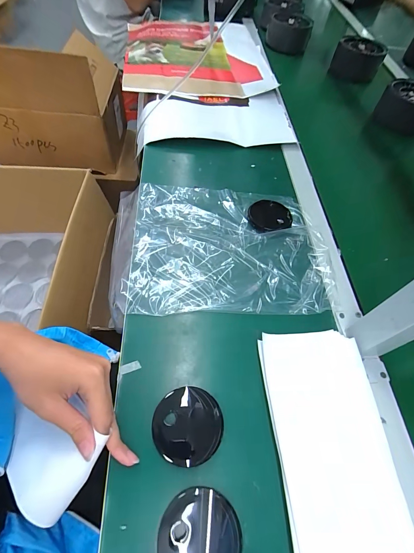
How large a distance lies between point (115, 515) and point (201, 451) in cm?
9.9

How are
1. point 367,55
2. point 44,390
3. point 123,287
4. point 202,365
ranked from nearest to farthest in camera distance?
point 44,390, point 202,365, point 123,287, point 367,55

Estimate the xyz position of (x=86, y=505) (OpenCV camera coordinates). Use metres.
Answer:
(-0.161, 0.305, 0.371)

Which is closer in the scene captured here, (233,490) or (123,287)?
(233,490)

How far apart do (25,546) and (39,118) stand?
98.5 cm

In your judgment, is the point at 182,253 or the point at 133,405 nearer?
the point at 133,405

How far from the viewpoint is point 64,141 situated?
2.990 feet

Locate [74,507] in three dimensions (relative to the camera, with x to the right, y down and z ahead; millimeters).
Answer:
(-176, 306, 369)

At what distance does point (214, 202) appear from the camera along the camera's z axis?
50.4 centimetres

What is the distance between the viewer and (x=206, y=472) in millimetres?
294

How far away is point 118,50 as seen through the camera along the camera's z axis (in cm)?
114.9

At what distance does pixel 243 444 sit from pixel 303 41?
115.9 centimetres

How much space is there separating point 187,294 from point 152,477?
0.216 m

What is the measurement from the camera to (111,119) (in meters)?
0.953

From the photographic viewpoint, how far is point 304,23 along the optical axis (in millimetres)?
899

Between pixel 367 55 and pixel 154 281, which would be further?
pixel 367 55

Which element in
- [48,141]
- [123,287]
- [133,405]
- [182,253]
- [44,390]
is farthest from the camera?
[48,141]

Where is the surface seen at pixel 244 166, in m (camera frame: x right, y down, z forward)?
(0.077, -0.225, 0.568)

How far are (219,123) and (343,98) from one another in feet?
1.682

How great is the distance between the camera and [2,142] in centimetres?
90.7

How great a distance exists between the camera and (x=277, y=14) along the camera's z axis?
911mm

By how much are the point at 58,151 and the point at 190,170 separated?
64.7 cm

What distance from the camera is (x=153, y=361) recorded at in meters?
0.347
